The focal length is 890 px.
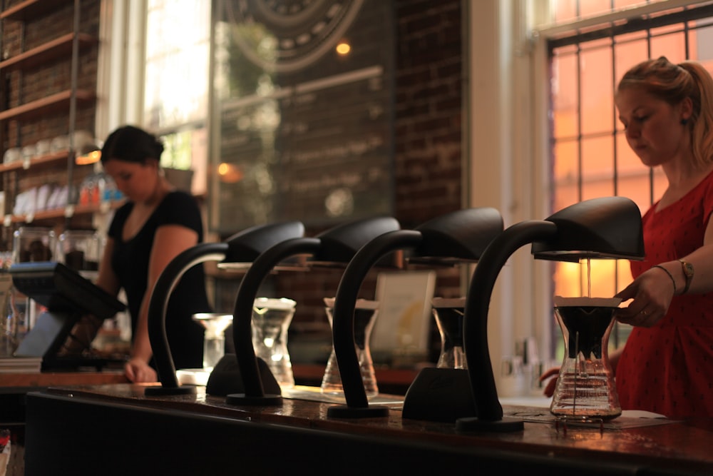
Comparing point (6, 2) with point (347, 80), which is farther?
point (347, 80)

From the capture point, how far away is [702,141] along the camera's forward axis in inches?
79.6

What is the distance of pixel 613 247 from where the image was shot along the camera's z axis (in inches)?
47.6

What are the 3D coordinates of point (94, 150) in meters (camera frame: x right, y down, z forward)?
(-1.27, -0.42, 4.32)

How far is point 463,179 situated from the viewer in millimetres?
4008

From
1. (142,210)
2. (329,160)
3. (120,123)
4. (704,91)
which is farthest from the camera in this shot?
(120,123)

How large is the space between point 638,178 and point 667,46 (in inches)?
20.9

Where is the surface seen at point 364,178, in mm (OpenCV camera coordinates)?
(40, -296, 4402)

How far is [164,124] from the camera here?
6047mm

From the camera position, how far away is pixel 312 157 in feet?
15.4

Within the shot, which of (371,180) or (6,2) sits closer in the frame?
(6,2)

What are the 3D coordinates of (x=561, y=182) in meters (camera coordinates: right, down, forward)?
(0.88, -0.24, 3.84)

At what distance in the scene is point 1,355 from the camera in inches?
101

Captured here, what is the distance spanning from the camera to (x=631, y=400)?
6.61 feet

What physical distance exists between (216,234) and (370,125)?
1349mm

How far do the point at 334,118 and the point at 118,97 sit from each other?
92.3 inches

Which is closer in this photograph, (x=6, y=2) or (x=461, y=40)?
(x=6, y=2)

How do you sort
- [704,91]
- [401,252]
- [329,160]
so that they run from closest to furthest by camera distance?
[401,252] < [704,91] < [329,160]

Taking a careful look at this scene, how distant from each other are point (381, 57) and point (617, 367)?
2.60m

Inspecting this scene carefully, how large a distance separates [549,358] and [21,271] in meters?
2.21

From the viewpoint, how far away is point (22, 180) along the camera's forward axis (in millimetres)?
3941

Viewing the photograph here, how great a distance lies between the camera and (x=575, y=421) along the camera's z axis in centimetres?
122

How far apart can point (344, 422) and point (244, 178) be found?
400 cm
